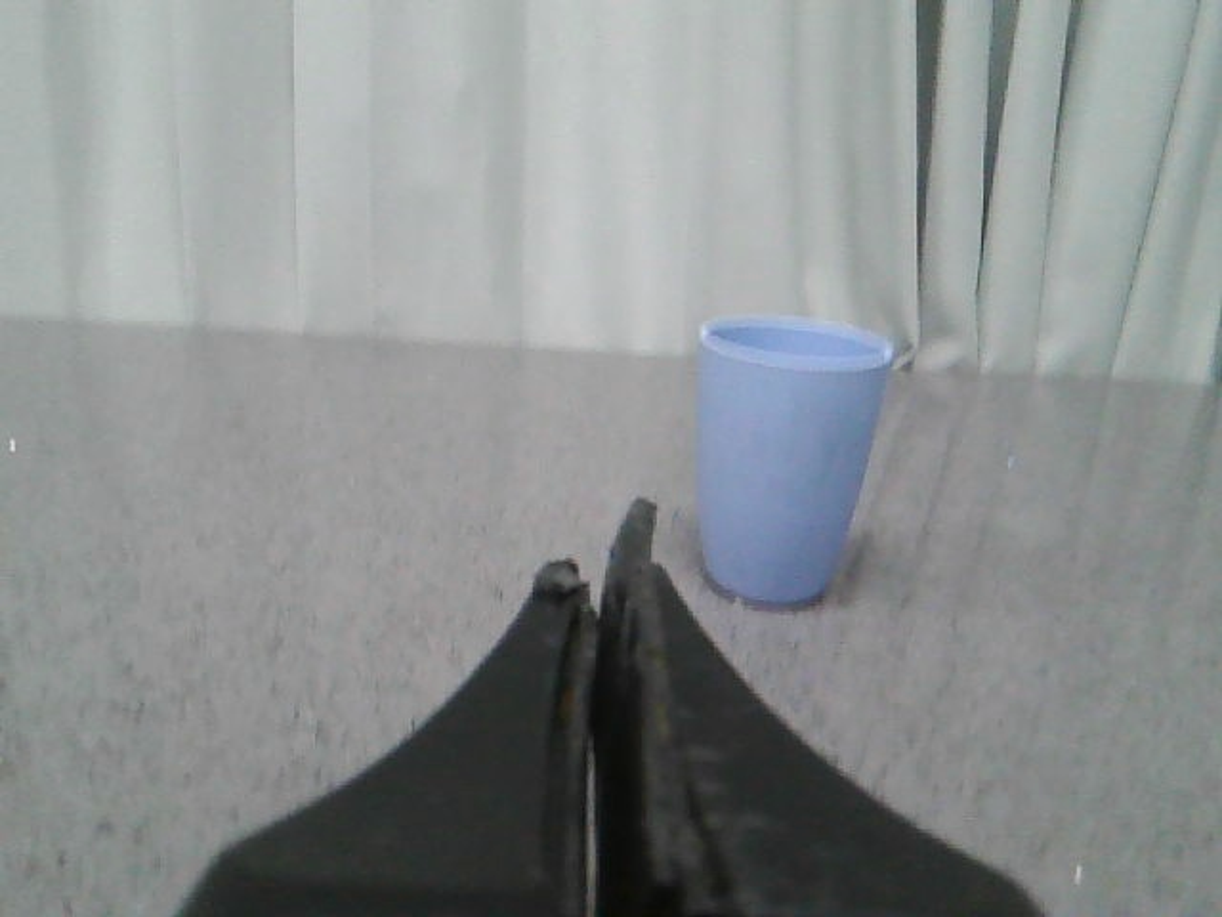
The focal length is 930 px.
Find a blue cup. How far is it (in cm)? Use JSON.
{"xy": [791, 386], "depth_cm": 35.6}
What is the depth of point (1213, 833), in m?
0.278
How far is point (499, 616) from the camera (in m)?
0.373
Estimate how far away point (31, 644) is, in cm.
33.4
